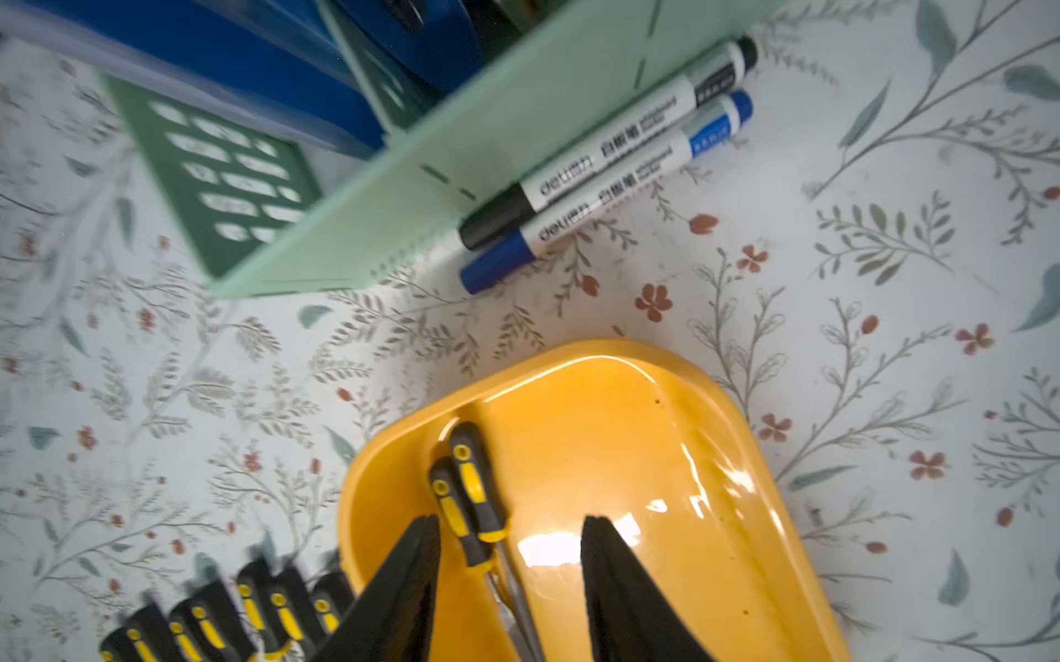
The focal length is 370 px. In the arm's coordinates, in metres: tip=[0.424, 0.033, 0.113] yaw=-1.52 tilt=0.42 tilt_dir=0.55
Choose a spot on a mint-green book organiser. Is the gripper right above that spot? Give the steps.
Mint-green book organiser: pixel (605, 49)
Spot straight below the gripper: (557, 406)
Error right in the picture ~ 0.018 m
Error up in the picture ~ 0.127 m
Picture right, in the arm's axes = (cos(yaw), sin(yaw)) = (cos(-1.52), sin(-1.52)) = (0.051, -0.999)
Picture up, in the arm's axes = (-sin(yaw), cos(yaw)) = (0.999, 0.051)
Move = error right * picture right + error up * picture up = 0.018 * (0.051, -0.999) + 0.127 * (0.999, 0.051) = (0.128, -0.012) m
Target = tip + move = (0.424, 0.033) + (0.128, -0.012) = (0.552, 0.021) m
Length of the move = sqrt(0.128**2 + (-0.012)**2) = 0.129 m
Lined up (within 0.02 m)? 0.129 >= 0.02, so no
